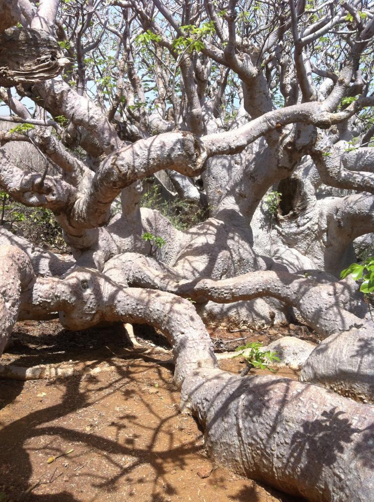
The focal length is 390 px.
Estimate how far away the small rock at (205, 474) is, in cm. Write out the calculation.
Edge pixels: (197, 474), (213, 469)
Actual size ≈ 10.4 cm
Apparent size = √((213 - 197)² + (474 - 469)²) = 17 px
Distance = focal length × actual size / apparent size = 390 × 10.4 / 17 = 238.6 cm
